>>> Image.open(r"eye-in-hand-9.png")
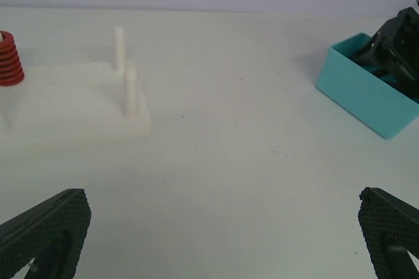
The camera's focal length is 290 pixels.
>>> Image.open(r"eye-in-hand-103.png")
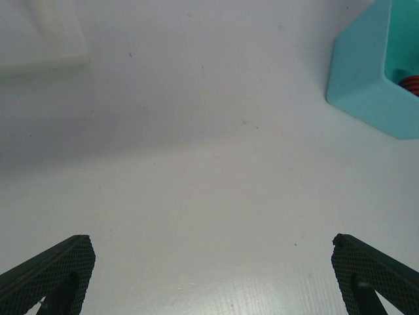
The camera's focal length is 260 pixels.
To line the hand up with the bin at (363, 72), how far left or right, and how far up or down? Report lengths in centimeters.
right: 14.7, up: 4.3

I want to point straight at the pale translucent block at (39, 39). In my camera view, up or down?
up

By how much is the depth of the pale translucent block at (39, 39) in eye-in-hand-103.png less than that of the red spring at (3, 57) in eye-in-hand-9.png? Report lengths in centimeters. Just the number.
11.1

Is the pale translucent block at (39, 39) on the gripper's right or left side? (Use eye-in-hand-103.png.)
left

